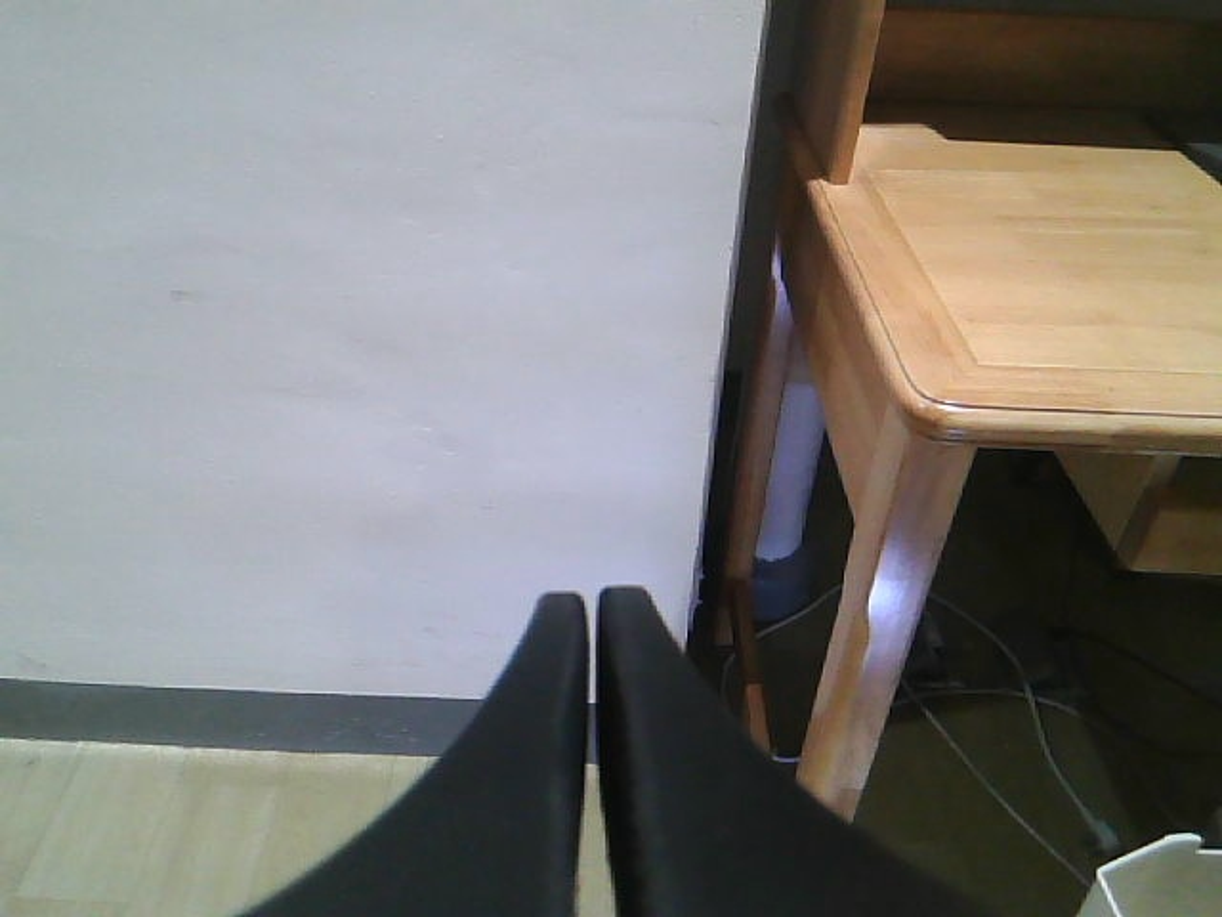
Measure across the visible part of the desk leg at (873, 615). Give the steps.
Real size ≈ 4.8 cm
Edges: (840, 604), (913, 628)
Apparent size = √((913 − 840)² + (628 − 604)²) = 77 px
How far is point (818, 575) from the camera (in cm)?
139.8
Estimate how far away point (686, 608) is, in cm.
100.0
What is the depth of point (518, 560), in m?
0.97
